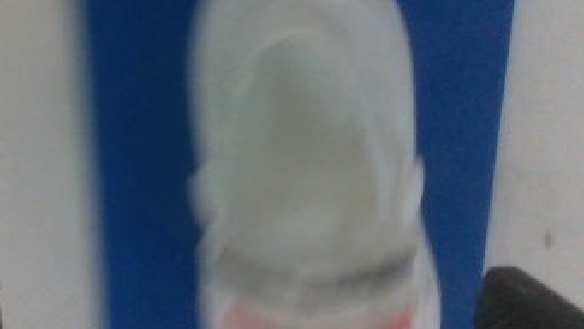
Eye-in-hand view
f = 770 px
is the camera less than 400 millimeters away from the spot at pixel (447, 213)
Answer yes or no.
yes

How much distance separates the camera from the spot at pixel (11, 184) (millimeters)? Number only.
203

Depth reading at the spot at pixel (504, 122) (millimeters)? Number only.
206

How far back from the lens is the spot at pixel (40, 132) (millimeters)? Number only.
199

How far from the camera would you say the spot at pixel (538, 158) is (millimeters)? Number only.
209

